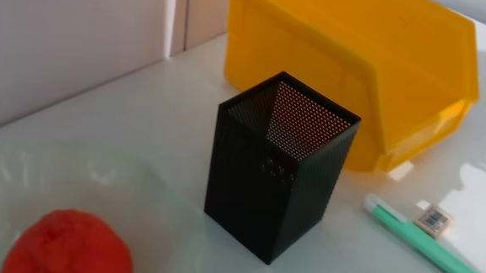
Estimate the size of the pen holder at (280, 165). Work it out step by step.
True size ~ 12.8 cm
Edge pixels: (238, 240), (302, 83)
Size in pixels = sqrt((302 - 238)**2 + (240 - 83)**2) = 170 px
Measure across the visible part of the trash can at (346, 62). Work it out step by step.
True size ~ 23.9 cm
Edge pixels: (229, 3), (462, 121)
Size in pixels = sqrt((462 - 229)**2 + (121 - 3)**2) = 261 px
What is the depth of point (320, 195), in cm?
37.7
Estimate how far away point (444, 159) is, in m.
0.49
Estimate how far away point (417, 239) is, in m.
0.40
